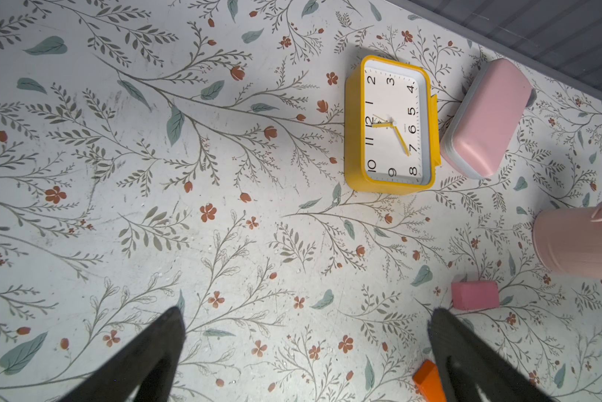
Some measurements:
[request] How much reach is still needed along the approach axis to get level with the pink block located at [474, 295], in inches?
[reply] 5.9 in.
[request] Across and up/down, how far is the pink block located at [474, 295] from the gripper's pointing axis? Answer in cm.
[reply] 20.4 cm to the right, 16.8 cm down.
